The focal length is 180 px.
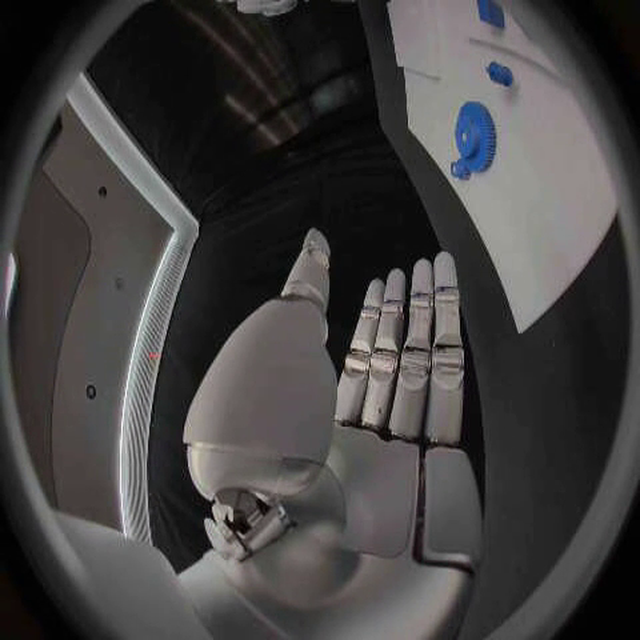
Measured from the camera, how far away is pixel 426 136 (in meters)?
0.22

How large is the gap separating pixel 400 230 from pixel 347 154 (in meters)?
0.69

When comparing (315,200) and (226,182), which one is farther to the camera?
(226,182)

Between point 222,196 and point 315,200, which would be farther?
point 222,196

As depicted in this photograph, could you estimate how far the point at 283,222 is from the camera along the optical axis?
1001 mm

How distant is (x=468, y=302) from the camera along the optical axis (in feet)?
0.71

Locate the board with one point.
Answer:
(475, 134)

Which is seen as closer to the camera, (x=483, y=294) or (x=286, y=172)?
(x=483, y=294)

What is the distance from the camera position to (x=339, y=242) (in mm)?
780

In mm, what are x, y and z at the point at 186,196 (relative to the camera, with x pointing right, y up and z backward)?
(-1396, 1007, -1371)

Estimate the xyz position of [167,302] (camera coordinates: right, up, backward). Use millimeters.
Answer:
(-1414, 130, -1285)

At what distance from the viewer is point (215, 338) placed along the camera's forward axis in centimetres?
91.4

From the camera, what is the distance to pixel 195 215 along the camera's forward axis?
1585 millimetres

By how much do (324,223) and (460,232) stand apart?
73.9cm

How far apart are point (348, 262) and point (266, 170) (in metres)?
1.11

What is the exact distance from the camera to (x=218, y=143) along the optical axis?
99.6 cm

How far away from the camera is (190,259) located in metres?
1.49

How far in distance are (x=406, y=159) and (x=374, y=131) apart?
897mm
